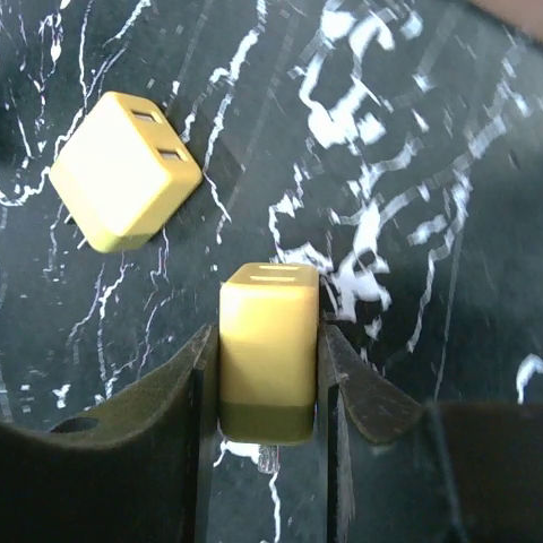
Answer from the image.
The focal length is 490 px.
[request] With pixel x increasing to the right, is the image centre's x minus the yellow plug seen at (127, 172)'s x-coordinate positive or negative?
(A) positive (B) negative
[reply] (A)
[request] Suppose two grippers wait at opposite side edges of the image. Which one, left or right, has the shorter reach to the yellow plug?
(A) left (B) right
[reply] (A)
